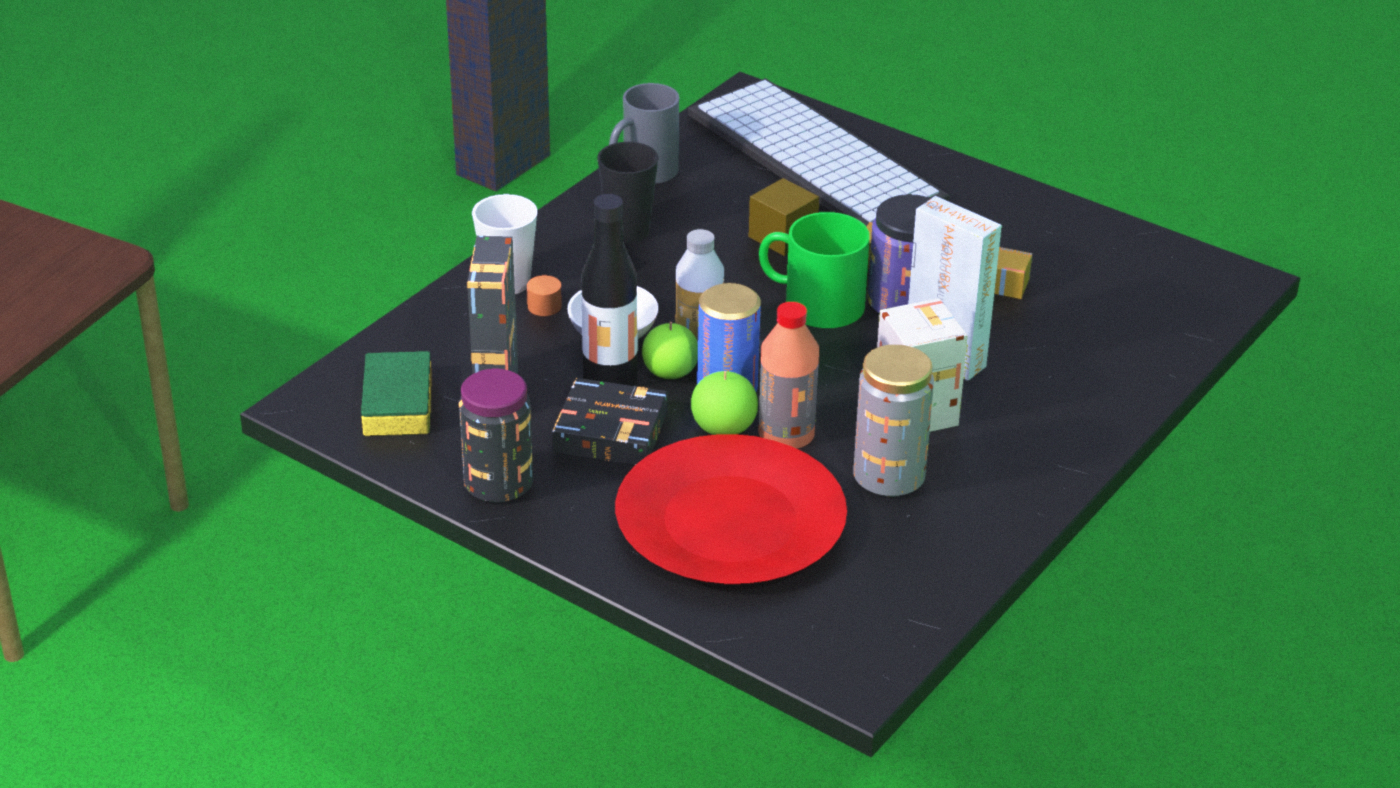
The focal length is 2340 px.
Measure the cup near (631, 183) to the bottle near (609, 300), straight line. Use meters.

0.29 metres

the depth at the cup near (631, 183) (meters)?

2.75 metres

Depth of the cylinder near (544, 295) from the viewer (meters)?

2.67 metres

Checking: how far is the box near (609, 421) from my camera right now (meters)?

2.48 metres

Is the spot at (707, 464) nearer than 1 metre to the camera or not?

no

